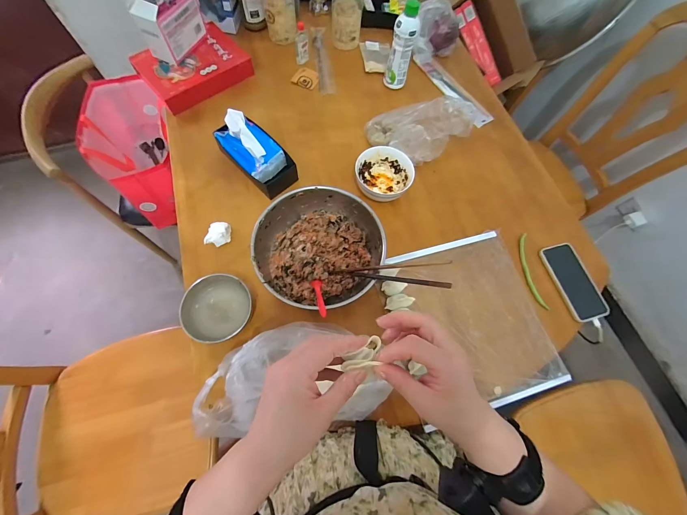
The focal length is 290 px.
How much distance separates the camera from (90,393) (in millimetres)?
755

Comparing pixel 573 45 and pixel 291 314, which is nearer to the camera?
pixel 291 314

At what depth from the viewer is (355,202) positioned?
0.564 meters

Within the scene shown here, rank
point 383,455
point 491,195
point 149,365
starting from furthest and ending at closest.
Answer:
1. point 149,365
2. point 491,195
3. point 383,455

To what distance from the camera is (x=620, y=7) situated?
2.864ft

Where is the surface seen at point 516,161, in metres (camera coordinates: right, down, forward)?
(0.423, -0.233, 0.711)

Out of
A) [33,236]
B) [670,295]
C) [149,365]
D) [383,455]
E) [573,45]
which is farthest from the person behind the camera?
[33,236]

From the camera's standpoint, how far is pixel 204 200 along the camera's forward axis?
25.05 inches

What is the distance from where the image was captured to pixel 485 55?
1014 mm

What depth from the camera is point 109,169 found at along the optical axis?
2.720ft

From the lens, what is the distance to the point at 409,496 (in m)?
0.265

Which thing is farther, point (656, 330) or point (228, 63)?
point (656, 330)

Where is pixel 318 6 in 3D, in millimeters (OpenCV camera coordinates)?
(-76, -748, 867)

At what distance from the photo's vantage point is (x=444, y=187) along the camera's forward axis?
688mm

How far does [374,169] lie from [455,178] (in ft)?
0.650

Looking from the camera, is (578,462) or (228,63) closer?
(228,63)

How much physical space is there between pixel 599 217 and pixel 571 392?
840mm

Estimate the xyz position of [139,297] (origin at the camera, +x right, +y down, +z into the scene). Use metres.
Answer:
(-0.894, 0.173, 1.276)

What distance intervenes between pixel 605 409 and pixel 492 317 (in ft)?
2.247

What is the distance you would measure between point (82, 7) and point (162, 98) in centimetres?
70.3

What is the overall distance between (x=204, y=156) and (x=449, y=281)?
61.8 cm

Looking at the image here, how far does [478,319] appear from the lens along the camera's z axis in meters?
0.568

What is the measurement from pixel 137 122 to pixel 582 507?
138.6cm
